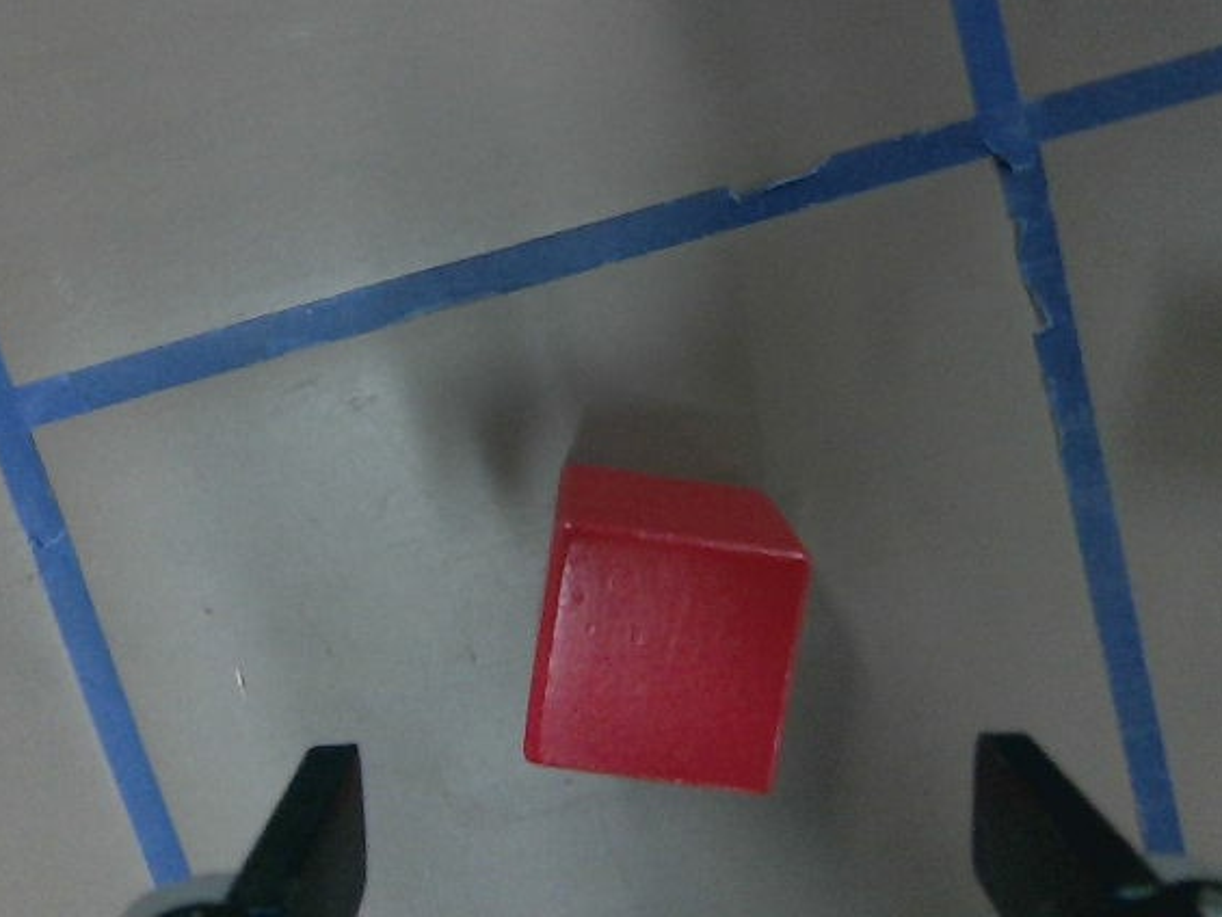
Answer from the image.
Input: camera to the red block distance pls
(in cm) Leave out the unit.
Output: 18.6
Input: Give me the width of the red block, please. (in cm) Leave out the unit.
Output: 4.7
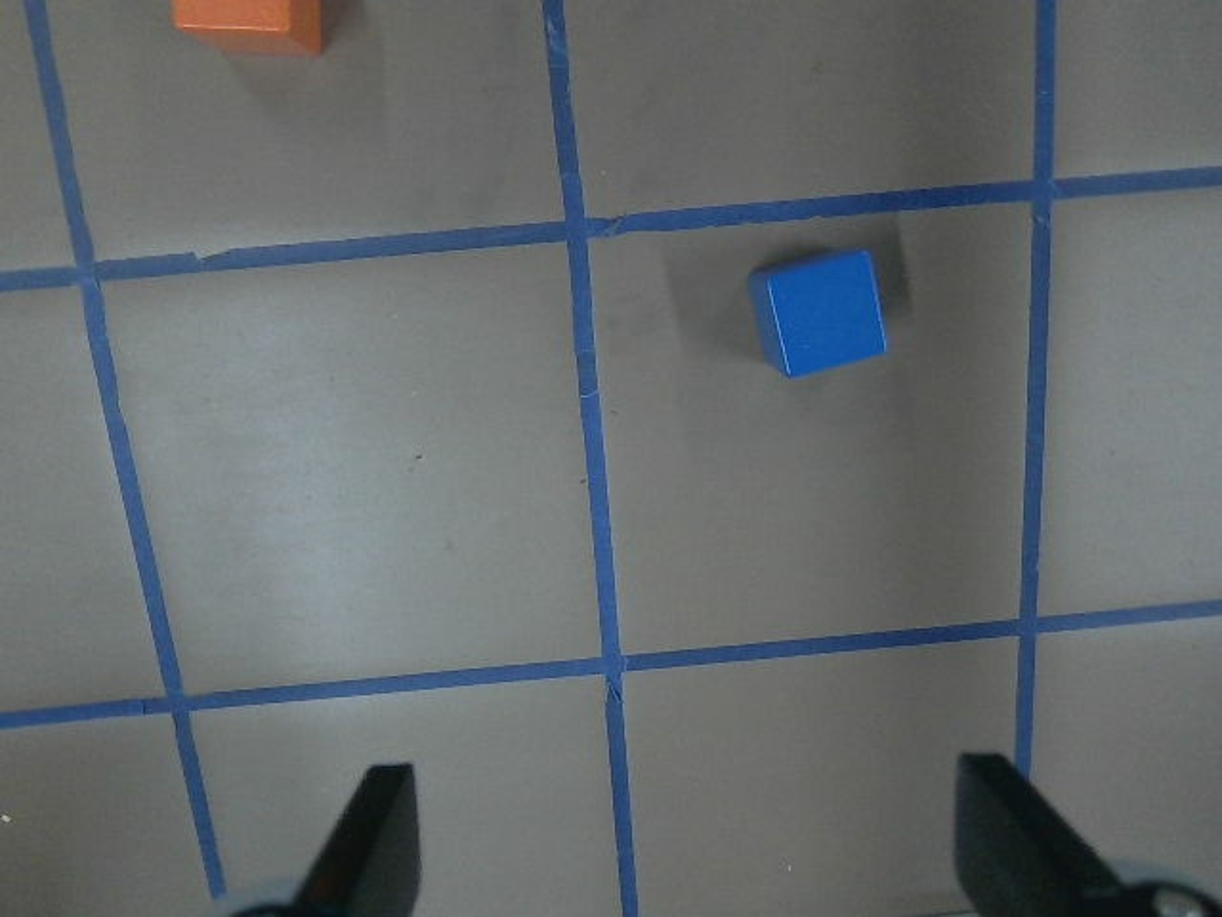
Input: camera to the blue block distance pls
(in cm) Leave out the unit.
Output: 40.8
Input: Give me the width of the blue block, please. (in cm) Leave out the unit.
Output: 5.8
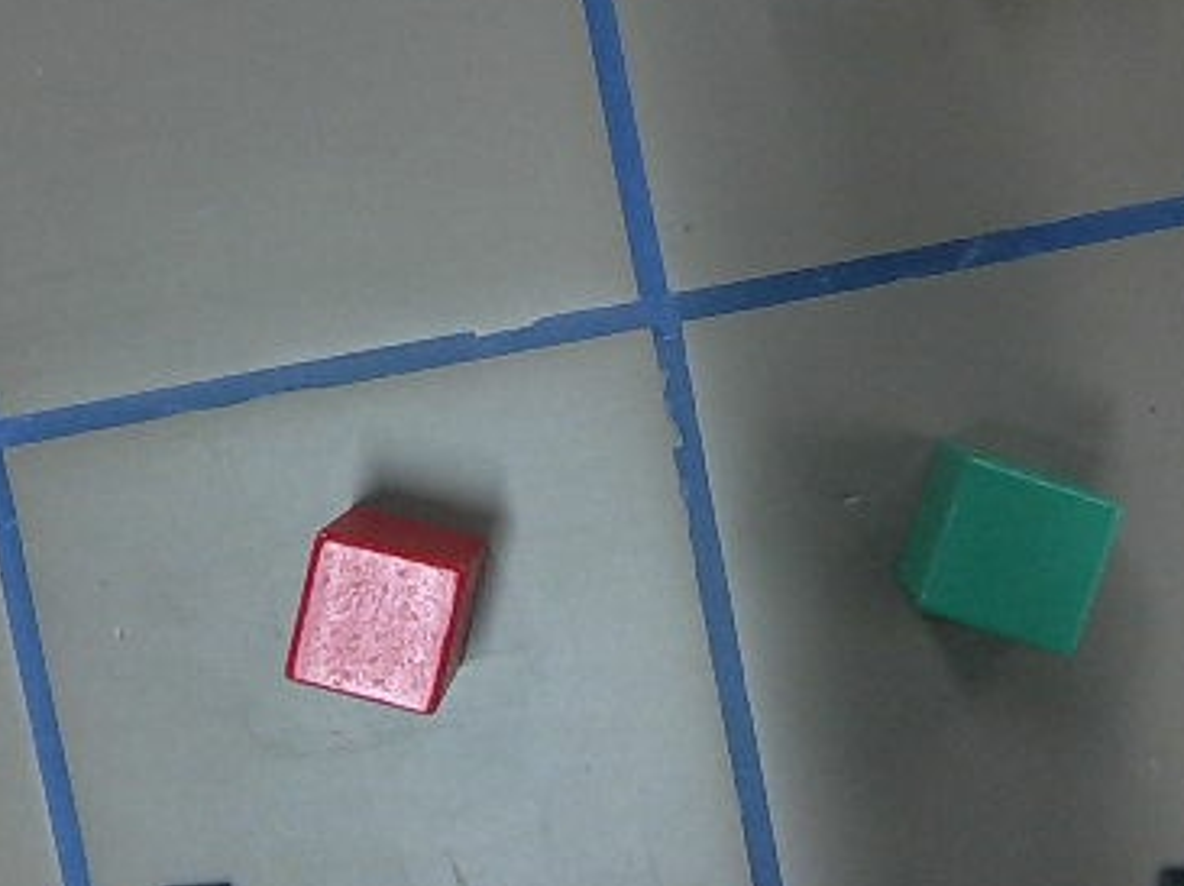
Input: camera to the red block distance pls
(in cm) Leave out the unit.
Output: 46.6
